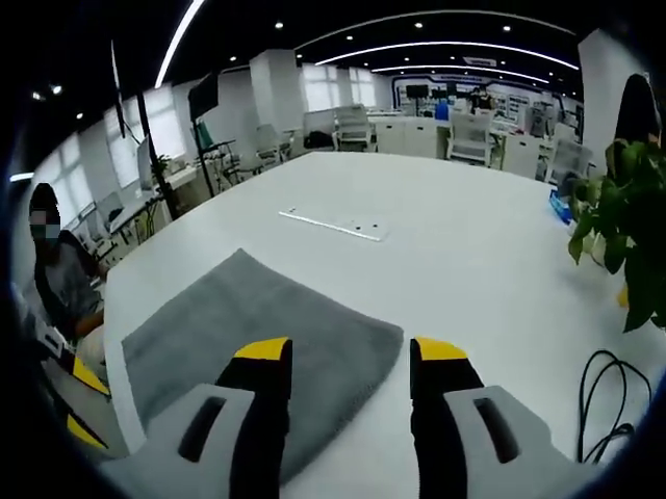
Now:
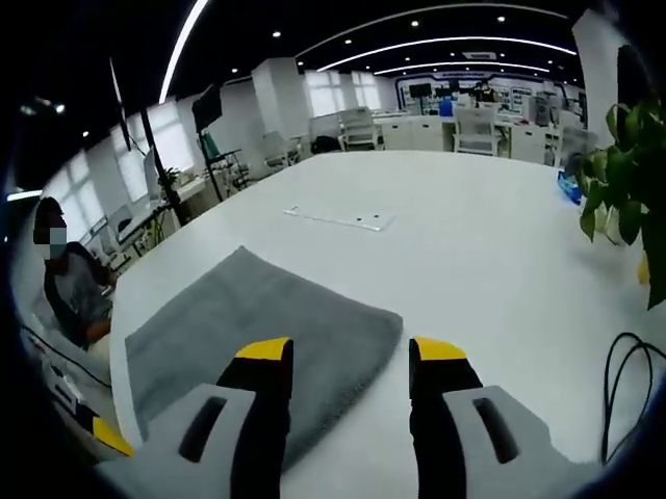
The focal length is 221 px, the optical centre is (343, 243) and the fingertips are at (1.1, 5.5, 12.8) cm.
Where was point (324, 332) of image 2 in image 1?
[327, 342]
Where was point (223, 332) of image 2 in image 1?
[224, 338]
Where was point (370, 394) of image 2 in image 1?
[370, 406]
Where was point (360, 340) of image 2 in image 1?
[362, 351]
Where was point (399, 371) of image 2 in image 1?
[397, 380]
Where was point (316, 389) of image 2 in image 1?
[320, 398]
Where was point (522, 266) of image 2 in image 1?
[511, 284]
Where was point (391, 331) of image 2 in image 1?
[392, 341]
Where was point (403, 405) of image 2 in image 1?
[403, 411]
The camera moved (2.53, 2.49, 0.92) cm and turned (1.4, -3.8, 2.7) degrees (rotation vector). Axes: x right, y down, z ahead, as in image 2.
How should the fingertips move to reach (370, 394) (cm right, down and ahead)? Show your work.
Match in image 1: (370, 406)
Lens distortion: too large to triangulate
Depth by eye ~ 16.2 cm
Right of the camera ~ 2.5 cm
Down from the camera ~ 13.5 cm
Offset = (right, down, depth) - fingertips = (2.5, 13.5, 16.2) - (1.1, 5.5, 12.8) = (1.4, 8.0, 3.4) cm
Between the fingers? no
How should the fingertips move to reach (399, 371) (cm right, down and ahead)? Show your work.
Match in image 1: (397, 380)
Lens distortion: too large to triangulate
Depth by eye ~ 17.6 cm
Right of the camera ~ 5.2 cm
Down from the camera ~ 12.0 cm
Offset = (right, down, depth) - fingertips = (5.2, 12.0, 17.6) - (1.1, 5.5, 12.8) = (4.1, 6.5, 4.8) cm
Between the fingers? no
